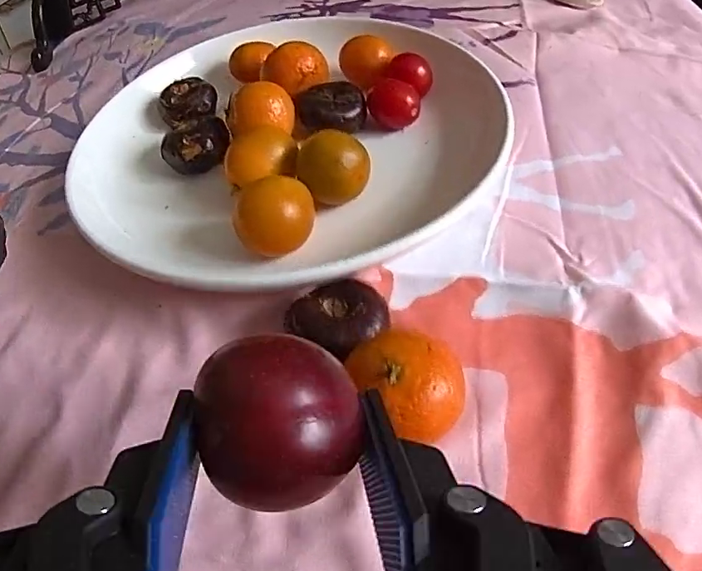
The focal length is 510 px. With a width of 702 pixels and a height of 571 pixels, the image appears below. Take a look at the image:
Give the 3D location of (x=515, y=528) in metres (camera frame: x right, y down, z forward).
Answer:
(0.027, 0.037, 0.070)

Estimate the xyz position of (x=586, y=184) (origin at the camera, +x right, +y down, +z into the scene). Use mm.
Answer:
(130, -54, 255)

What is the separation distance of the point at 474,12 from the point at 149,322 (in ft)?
1.251

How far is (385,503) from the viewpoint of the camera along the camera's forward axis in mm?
87

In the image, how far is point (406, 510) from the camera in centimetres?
7.6

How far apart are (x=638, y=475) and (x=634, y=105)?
0.833 feet

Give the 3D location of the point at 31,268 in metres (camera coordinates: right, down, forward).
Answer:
(-0.186, -0.010, 0.257)

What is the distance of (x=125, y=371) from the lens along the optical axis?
210 millimetres

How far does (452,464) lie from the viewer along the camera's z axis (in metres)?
0.175

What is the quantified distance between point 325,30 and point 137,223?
205mm

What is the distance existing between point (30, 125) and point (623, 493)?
505mm

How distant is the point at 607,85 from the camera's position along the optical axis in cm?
31.5

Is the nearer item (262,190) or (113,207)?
(262,190)

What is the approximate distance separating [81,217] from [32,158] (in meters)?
0.178

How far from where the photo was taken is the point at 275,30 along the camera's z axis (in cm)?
34.8

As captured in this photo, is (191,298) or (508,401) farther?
(191,298)

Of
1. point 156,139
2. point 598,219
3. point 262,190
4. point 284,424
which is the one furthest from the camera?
point 156,139

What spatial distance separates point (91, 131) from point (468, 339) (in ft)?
0.832

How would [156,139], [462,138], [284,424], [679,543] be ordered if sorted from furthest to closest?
1. [156,139]
2. [462,138]
3. [679,543]
4. [284,424]

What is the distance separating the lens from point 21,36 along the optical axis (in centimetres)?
122.0

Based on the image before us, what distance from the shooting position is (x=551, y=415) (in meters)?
0.180

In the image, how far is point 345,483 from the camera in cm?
17.4

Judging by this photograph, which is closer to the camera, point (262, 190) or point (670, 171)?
point (262, 190)
